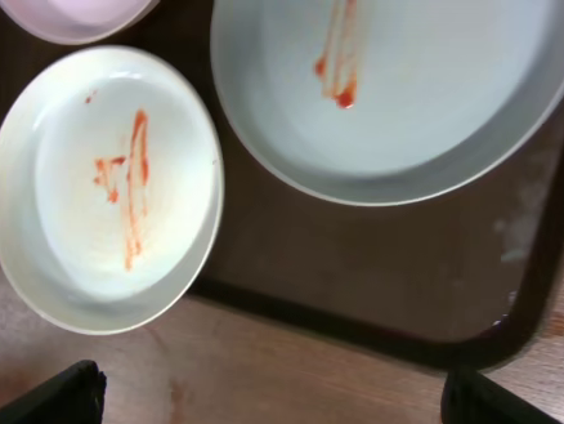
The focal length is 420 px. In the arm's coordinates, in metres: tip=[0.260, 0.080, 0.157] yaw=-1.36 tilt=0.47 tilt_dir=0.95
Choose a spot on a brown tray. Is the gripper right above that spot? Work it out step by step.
Brown tray: at (379, 290)
Where the gripper would land: (360, 265)
Error right in the picture ≈ 0.012 m
Error up in the picture ≈ -0.015 m
Picture right, in the arm's axes = (cos(yaw), sin(yaw)) = (cos(-1.36), sin(-1.36)) = (0.209, -0.978)
Picture up, in the arm's axes = (-sin(yaw), cos(yaw)) = (0.978, 0.209)
Move = error right × picture right + error up × picture up = 0.012 × (0.209, -0.978) + (-0.015) × (0.978, 0.209) = (-0.012, -0.015) m
Target = tip + move = (0.260, 0.080) + (-0.012, -0.015) = (0.248, 0.065) m
Distance to move = √((-0.012)² + (-0.015)²) = 0.019 m
Lined up (within 0.02 m)? 0.019 < 0.02, so yes
